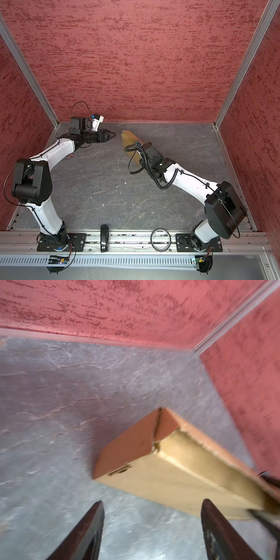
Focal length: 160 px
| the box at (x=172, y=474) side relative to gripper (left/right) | right |
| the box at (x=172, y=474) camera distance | 17.6 cm |
